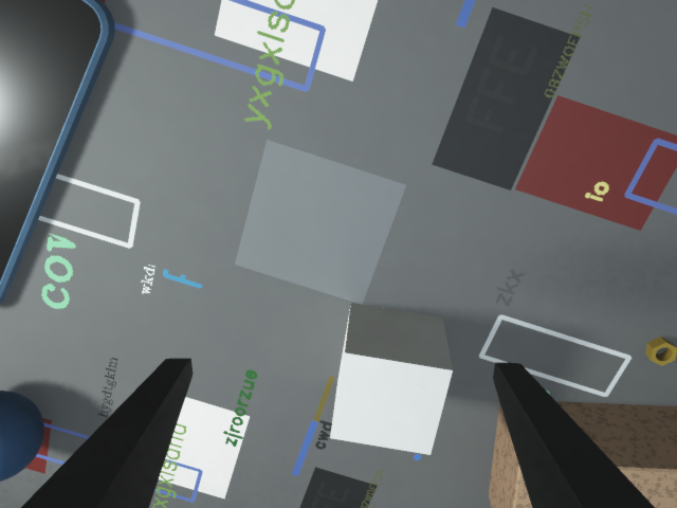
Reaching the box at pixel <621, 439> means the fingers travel 11.0 cm to the right, 6.5 cm down and 4.6 cm forward.
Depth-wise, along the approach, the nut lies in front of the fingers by 6.7 cm.
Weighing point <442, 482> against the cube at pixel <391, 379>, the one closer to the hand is the cube at pixel <391, 379>.
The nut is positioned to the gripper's right.
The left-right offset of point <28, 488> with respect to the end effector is 16.4 cm to the left.
